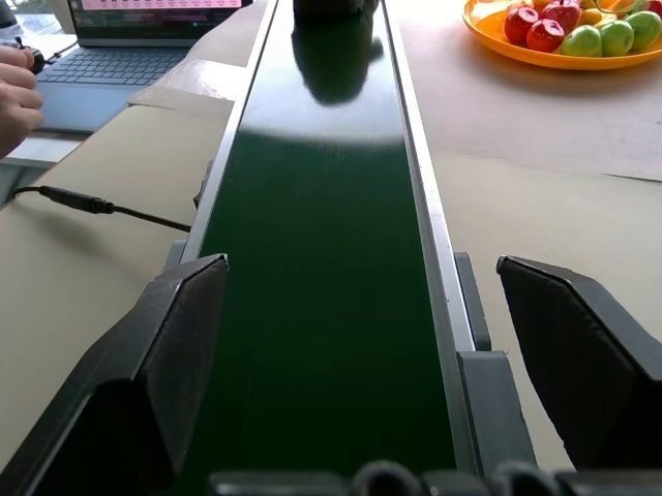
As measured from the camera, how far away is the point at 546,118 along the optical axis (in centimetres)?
31.8

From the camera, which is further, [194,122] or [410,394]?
[194,122]

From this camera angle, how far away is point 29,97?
1.038 feet

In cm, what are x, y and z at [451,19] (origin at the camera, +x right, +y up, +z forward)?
(14.1, 26.6, 46.5)

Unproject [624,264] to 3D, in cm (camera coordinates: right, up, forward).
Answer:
(15.9, -0.8, 21.7)

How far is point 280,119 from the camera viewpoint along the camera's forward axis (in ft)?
0.650

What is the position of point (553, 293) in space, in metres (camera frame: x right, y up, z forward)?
(0.044, -0.009, 0.080)

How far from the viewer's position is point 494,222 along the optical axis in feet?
0.801

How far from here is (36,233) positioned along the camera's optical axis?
26.0cm

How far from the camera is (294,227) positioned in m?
0.153

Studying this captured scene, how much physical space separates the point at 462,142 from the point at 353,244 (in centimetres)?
19.7

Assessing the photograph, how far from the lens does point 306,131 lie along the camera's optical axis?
0.626 feet

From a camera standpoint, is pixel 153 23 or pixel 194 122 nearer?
pixel 194 122

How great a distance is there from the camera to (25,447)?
0.053m

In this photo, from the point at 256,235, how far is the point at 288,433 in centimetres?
7.3

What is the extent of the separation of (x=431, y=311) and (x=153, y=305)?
85mm

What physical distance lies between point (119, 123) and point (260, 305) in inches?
11.85

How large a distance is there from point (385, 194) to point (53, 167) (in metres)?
0.280

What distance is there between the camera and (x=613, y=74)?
0.355 m

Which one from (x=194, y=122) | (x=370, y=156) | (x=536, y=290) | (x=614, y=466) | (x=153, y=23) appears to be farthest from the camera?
(x=153, y=23)

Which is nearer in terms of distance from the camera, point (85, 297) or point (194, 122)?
point (85, 297)

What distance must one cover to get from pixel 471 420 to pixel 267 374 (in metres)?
0.054

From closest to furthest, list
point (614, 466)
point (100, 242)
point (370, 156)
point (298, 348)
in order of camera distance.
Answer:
1. point (614, 466)
2. point (298, 348)
3. point (370, 156)
4. point (100, 242)
